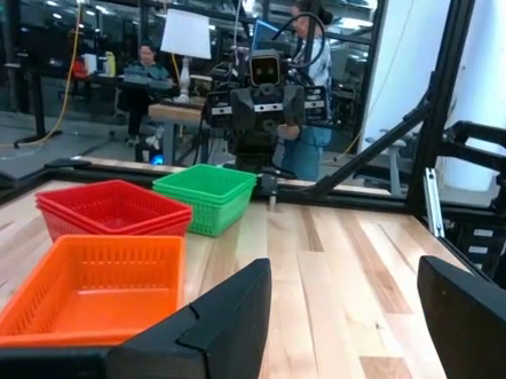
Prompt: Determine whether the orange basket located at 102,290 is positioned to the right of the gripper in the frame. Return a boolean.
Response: False

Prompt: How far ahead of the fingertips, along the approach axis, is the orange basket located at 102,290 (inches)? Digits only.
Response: 9

